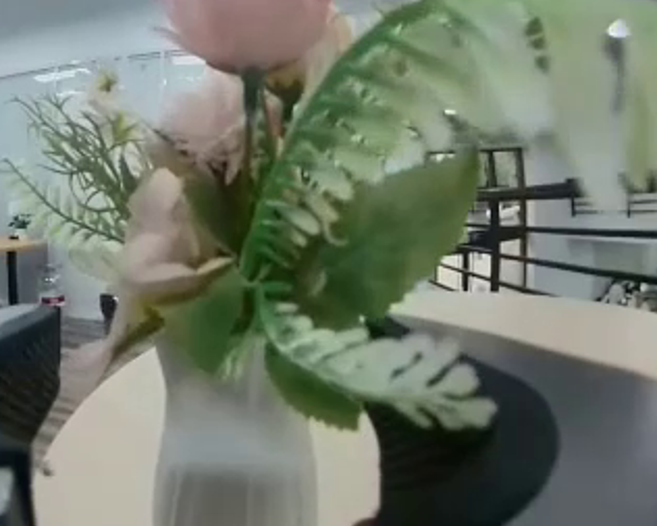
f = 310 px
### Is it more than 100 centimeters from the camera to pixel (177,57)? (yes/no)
yes

